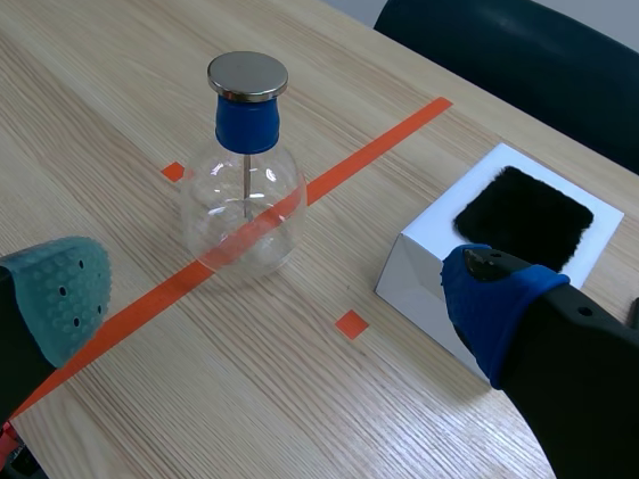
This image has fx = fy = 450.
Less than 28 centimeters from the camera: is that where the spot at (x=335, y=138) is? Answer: No.
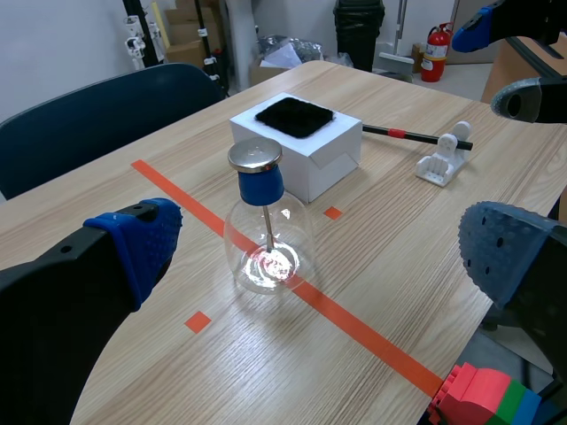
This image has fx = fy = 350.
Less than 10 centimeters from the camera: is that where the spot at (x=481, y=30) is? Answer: No.
